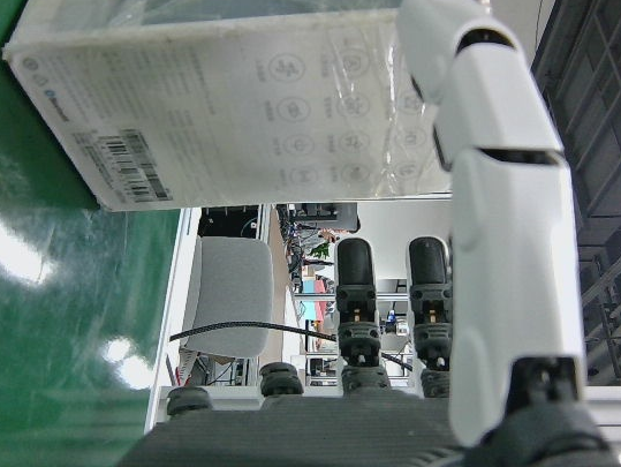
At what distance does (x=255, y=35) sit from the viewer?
0.528 ft

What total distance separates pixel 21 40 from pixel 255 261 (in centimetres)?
169.5

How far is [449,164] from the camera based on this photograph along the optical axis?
0.315 feet

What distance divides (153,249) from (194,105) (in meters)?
0.137

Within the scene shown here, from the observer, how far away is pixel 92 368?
216 mm

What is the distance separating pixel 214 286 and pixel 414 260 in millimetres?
1613

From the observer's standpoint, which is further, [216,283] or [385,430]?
[216,283]

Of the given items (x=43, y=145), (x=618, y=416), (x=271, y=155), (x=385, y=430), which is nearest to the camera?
(x=385, y=430)

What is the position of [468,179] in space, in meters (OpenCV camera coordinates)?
(0.026, -0.009, 0.090)

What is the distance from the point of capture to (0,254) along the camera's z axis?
154mm

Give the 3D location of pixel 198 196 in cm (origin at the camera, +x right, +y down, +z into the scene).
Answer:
(-4.6, -1.5, 22.3)

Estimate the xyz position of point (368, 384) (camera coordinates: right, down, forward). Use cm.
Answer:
(2.3, 5.9, 20.8)

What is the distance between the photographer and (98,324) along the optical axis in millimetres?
222

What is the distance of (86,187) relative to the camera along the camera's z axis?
216 millimetres

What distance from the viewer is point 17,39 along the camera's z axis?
0.524 feet

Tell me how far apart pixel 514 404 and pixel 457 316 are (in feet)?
0.053

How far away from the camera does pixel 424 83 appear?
0.105m

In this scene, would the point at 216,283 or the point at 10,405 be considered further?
the point at 216,283

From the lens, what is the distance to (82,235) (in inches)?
8.25

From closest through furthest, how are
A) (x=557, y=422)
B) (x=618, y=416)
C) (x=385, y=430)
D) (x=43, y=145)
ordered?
1. (x=557, y=422)
2. (x=385, y=430)
3. (x=43, y=145)
4. (x=618, y=416)

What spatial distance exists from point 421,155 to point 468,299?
0.131 m

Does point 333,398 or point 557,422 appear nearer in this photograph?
point 557,422
